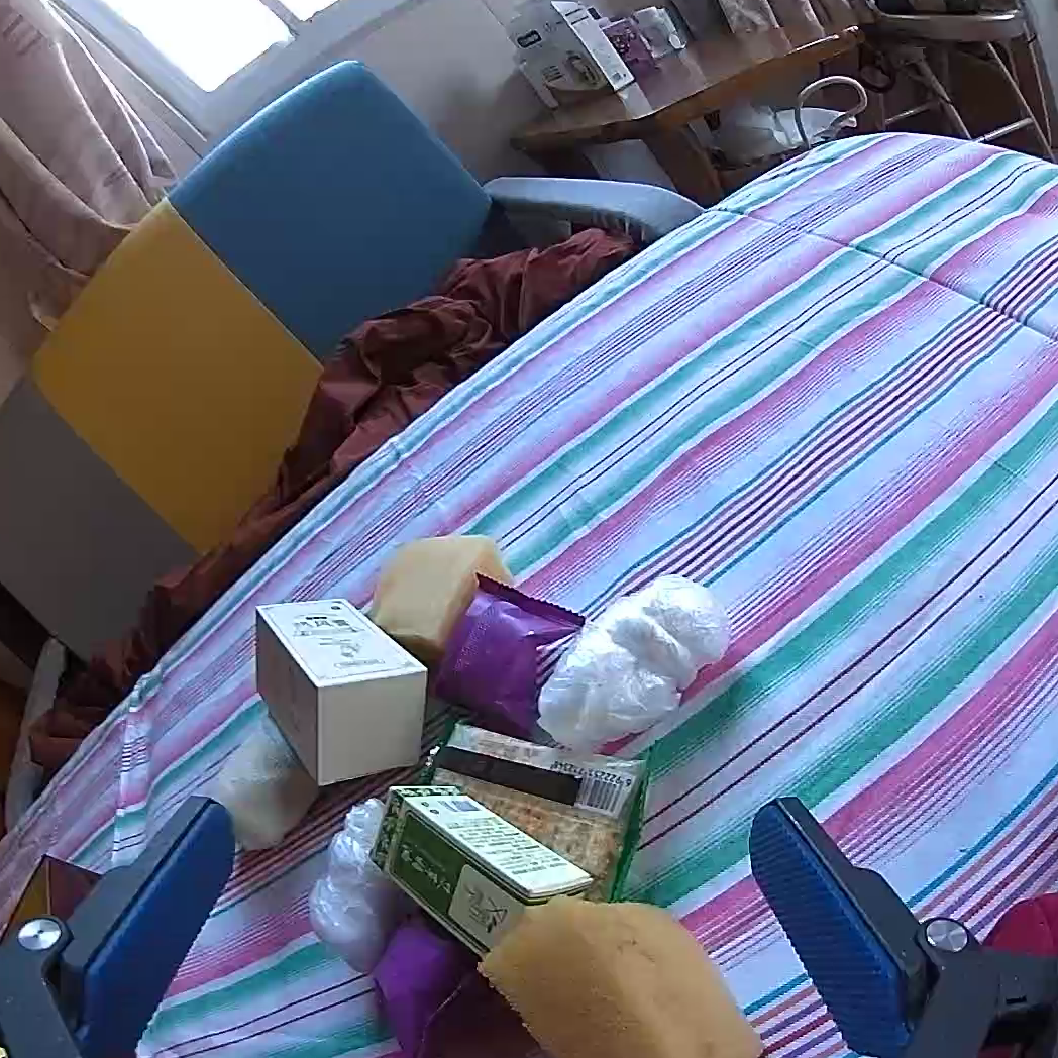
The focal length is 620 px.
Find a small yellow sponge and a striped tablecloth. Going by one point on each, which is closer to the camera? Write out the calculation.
Small yellow sponge: pixel (439, 585), depth ≈ 28.4 cm
Striped tablecloth: pixel (898, 438), depth ≈ 22.0 cm
Depths: 22.0 < 28.4
Answer: striped tablecloth
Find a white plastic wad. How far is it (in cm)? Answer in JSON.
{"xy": [353, 887], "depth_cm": 21.1}
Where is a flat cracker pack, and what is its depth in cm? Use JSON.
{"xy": [555, 791], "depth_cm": 20.4}
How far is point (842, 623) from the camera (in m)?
0.198
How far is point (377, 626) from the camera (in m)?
0.303
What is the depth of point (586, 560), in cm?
29.0
